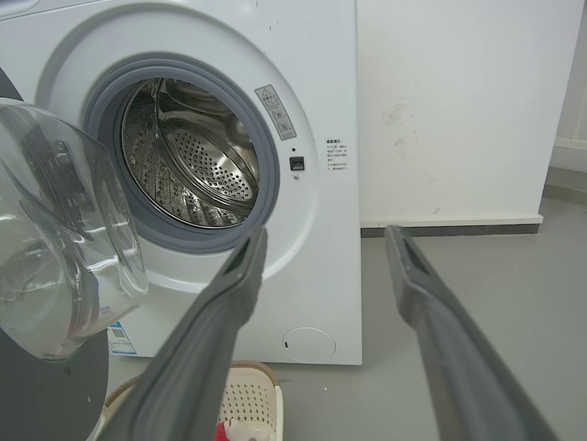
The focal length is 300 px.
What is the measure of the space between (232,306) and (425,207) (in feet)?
3.594

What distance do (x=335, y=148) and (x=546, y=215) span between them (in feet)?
3.813

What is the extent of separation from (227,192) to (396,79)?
0.616 m

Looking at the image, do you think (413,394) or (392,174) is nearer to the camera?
(413,394)

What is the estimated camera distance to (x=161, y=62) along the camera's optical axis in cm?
45.0

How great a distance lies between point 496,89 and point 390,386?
2.870 ft

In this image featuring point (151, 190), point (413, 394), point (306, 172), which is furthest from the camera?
point (151, 190)

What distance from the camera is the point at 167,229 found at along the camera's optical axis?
62.3cm

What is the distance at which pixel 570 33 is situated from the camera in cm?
74.2

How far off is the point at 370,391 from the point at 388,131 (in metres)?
0.752

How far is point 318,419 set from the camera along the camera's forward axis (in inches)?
23.33

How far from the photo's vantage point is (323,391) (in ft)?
2.104

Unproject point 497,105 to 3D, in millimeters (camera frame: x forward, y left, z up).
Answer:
(868, -622, 352)

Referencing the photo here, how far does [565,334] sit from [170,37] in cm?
99.3

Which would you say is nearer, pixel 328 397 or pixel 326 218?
pixel 326 218

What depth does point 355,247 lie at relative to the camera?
0.514m

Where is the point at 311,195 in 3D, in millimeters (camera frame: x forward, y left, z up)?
(500, -29, 41)

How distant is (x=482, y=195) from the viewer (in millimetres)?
1002

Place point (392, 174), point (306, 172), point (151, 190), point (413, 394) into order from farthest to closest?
point (392, 174), point (151, 190), point (413, 394), point (306, 172)

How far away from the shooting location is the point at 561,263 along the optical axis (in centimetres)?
86.5

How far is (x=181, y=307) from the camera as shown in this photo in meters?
0.644

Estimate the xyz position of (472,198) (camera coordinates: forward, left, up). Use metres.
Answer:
(1.015, -0.629, 0.079)

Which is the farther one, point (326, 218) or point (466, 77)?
point (466, 77)
